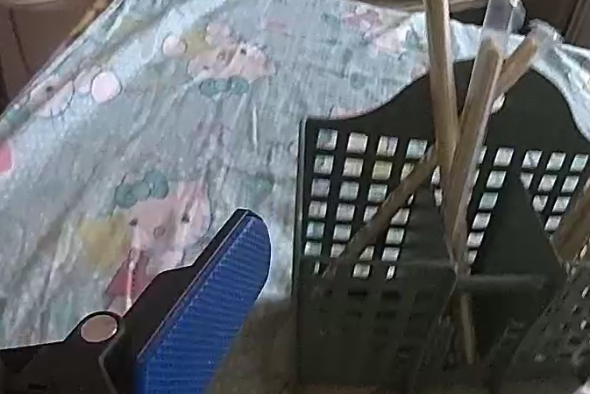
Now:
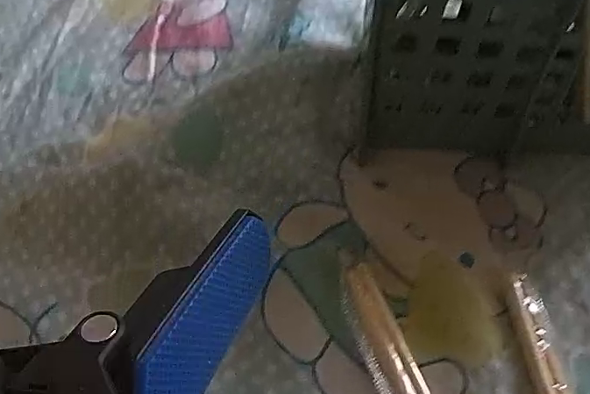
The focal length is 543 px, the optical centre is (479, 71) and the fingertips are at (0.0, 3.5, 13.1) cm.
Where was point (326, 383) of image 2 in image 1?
out of view
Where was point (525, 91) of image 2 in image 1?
[417, 342]
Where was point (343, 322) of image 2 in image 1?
out of view
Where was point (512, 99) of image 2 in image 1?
[408, 345]
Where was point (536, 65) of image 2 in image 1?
[424, 325]
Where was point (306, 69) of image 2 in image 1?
[250, 324]
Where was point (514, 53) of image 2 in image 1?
[405, 317]
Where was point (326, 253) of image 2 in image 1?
out of view
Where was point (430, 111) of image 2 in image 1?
[344, 355]
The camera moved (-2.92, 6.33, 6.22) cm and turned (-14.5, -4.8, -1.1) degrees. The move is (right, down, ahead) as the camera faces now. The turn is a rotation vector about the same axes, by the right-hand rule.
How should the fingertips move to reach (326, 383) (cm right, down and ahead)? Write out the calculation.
Same point in image 1: out of view, so can't triangulate
Estimated depth ≈ 13.6 cm
Right of the camera ≈ -4.5 cm
Down from the camera ≈ 9.2 cm
From the fingertips = (right, down, depth) - fingertips = (-4.5, 9.2, 13.6) - (0.0, 3.5, 13.1) = (-4.5, 5.7, 0.5) cm
Between the fingers? no
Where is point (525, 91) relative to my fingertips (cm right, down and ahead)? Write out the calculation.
Same point in image 1: (417, 342)
Lens distortion: too large to triangulate
Estimated depth ≈ 19.3 cm
Right of the camera = (x - centre x) · depth / focal length = (525 - 479) · 19.3 / 543 = 1.6 cm
Down from the camera = (y - centre y) · depth / focal length = (91 - 71) · 19.3 / 543 = 0.7 cm
From the fingertips = (right, down, depth) - fingertips = (1.6, 0.7, 19.3) - (0.0, 3.5, 13.1) = (1.6, -2.8, 6.2) cm
Between the fingers? no
